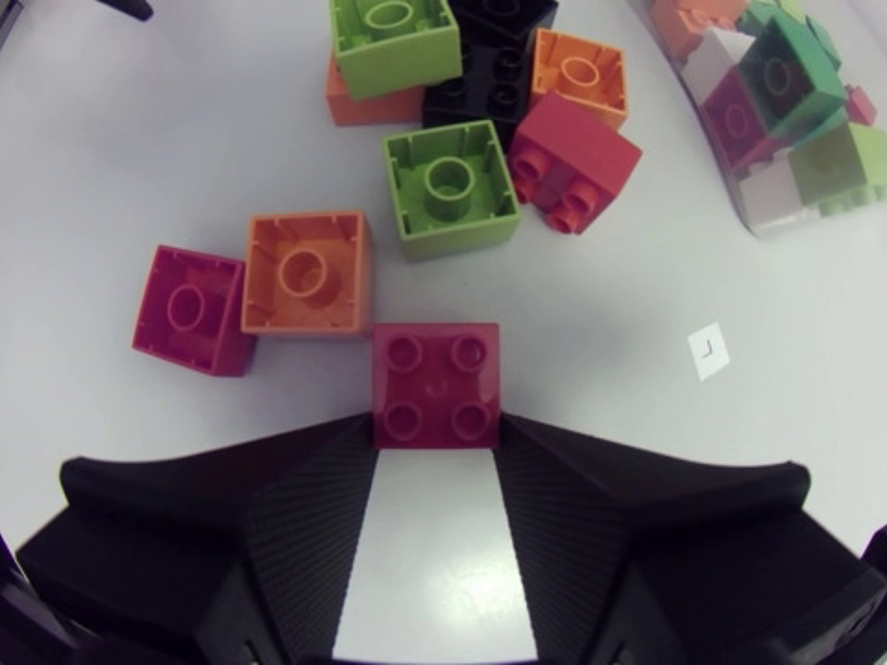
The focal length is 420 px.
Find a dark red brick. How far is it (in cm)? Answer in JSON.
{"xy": [437, 377], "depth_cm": 9.9}
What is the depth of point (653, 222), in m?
0.130
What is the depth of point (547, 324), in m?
0.124
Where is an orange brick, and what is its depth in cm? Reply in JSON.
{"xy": [307, 276], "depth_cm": 11.1}
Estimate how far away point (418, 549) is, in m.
0.112
